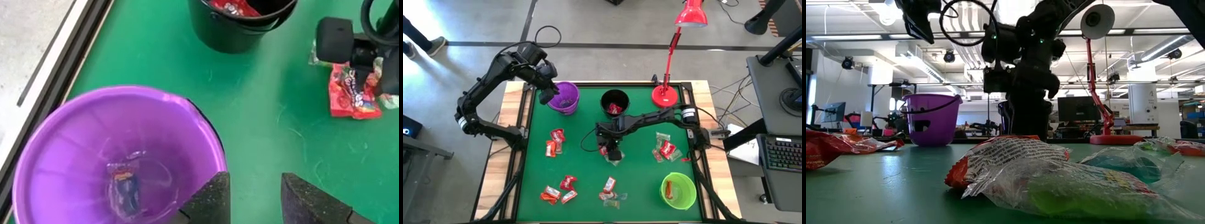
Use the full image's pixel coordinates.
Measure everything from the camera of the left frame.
(1) right shift needed to reach the purple cup located at (71, 149)?
A) Yes
B) No
Solution: B)
(2) Along the viewing direction, how far away is the purple cup located at (71, 149)?
A) 28cm
B) 16cm
C) 6cm
D) 10cm
Solution: A)
